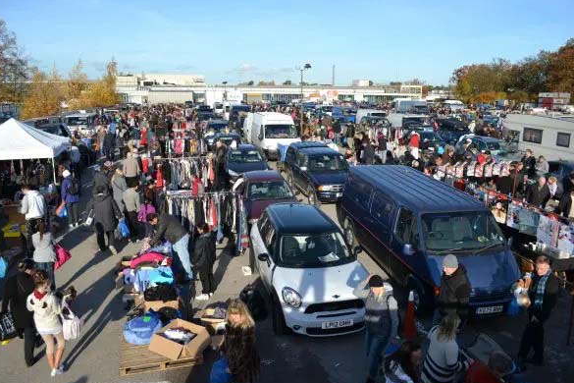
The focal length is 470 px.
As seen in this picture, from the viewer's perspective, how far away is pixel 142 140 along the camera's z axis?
24.9 m

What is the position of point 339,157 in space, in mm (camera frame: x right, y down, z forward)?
(1869, -1194, 16409)

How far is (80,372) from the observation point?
6.57 m

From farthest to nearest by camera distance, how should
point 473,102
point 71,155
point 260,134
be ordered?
point 473,102 > point 260,134 > point 71,155

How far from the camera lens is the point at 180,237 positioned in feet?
30.0

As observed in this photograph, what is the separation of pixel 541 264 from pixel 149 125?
26371mm

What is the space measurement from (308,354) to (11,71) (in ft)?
170

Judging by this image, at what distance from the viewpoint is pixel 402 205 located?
8973 mm

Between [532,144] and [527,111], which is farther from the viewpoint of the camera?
[527,111]

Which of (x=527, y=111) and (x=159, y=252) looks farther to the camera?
(x=527, y=111)

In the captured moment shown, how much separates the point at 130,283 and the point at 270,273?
110 inches

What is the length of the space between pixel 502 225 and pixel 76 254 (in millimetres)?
10343

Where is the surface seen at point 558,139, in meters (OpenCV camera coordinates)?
(11.27, -2.14, 19.28)

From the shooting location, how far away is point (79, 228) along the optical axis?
1339cm

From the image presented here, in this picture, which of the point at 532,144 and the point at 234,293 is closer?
the point at 234,293

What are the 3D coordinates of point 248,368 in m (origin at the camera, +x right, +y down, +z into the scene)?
(-0.41, 1.91, 5.00)

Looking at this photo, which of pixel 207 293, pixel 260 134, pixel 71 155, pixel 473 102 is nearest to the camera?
pixel 207 293

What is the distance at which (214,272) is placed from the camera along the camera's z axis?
10.4 meters

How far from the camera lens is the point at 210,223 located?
1113cm

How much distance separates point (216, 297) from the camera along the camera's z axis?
29.9ft

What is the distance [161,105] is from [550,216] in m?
59.3

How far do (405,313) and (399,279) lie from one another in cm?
99

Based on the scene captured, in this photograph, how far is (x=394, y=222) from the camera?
9081 millimetres
